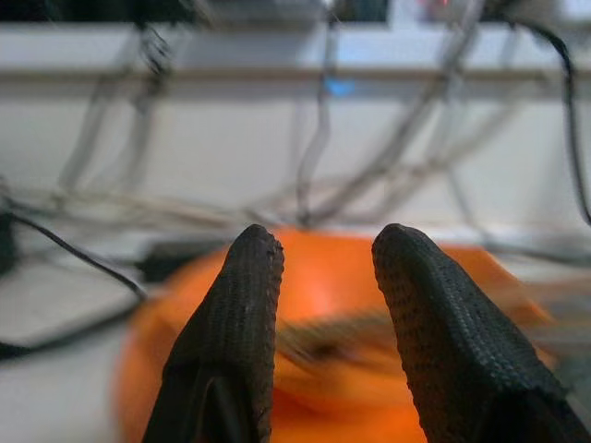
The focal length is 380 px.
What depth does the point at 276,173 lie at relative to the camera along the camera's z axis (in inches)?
15.58

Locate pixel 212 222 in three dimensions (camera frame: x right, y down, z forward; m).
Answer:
(-0.092, -0.003, 0.397)

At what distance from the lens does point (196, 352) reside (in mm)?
61

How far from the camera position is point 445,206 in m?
0.416

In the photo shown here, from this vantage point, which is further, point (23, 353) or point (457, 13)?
point (457, 13)

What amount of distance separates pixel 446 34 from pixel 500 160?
14.8 cm

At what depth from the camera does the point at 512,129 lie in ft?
1.287

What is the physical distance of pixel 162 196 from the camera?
1.329 feet

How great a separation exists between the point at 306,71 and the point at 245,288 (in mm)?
329

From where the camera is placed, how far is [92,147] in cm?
39.2

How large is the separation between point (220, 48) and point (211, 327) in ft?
1.119

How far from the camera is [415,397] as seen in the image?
0.252ft

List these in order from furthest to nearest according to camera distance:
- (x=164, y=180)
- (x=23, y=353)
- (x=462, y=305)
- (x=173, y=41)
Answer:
1. (x=164, y=180)
2. (x=173, y=41)
3. (x=23, y=353)
4. (x=462, y=305)

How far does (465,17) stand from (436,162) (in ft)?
0.458

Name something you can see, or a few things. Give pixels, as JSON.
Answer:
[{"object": "orange bowl", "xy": [324, 369]}]

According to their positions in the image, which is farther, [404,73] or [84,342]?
[404,73]

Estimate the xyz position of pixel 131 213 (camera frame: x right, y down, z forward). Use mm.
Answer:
(-181, -13, 401)

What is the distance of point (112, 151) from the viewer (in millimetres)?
394
